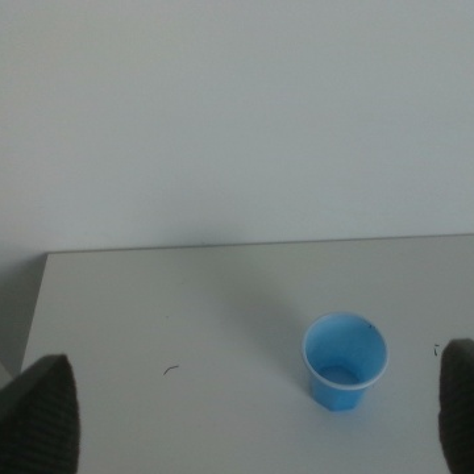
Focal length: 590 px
Relative to the gripper, the cup is on the right.
The cup has a depth from the camera of 21.7 in.
